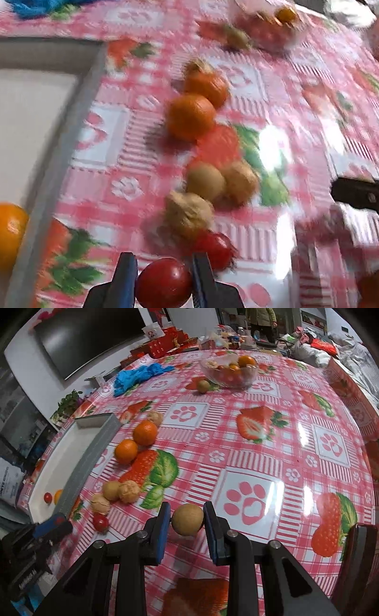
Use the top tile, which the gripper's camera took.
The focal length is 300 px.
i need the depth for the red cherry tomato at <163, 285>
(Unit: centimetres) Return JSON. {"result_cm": 10.4}
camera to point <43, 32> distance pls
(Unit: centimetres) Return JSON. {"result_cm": 32.1}
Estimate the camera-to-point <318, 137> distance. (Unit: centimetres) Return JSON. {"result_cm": 27.6}
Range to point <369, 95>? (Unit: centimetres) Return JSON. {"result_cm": 38.8}
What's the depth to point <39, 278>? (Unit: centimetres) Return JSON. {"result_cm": 13.7}
